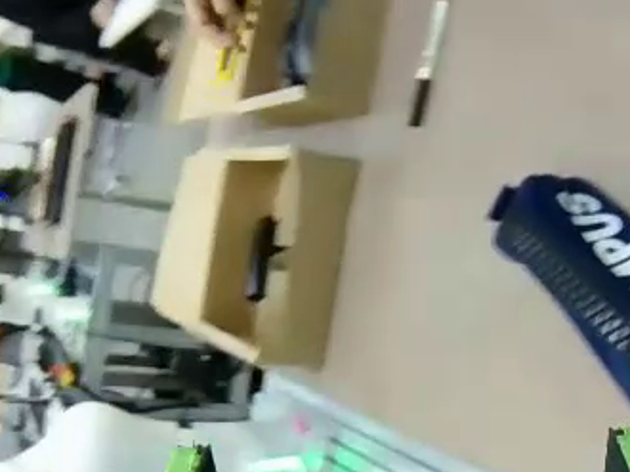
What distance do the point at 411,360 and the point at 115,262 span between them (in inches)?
75.93

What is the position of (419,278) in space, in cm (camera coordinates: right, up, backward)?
(10.0, -4.0, -66.3)

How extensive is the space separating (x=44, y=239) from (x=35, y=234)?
0.627 ft

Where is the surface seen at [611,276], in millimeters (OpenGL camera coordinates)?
(188, -24, -414)

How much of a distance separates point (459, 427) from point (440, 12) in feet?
1.364

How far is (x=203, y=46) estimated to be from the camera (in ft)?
3.356

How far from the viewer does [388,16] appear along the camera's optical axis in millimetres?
779

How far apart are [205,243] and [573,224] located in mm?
559

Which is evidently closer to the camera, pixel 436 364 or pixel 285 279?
pixel 436 364

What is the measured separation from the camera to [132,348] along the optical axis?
2.740m

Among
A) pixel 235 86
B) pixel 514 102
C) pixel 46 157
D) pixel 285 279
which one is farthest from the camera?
pixel 46 157

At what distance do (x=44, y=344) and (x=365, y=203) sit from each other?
2.198m

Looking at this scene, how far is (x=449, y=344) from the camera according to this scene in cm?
61.4

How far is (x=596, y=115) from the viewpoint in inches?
19.93

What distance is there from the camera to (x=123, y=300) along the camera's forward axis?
8.721 feet

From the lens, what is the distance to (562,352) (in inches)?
19.77

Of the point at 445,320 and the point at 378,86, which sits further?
the point at 378,86

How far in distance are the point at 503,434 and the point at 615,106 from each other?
0.278m

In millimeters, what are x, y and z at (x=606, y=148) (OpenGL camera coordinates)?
(219, 69, -494)

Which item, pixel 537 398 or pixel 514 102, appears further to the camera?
pixel 514 102

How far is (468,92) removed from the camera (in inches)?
25.33

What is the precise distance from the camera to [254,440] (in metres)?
1.034

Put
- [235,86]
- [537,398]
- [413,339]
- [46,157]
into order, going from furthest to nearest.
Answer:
[46,157] > [235,86] > [413,339] > [537,398]
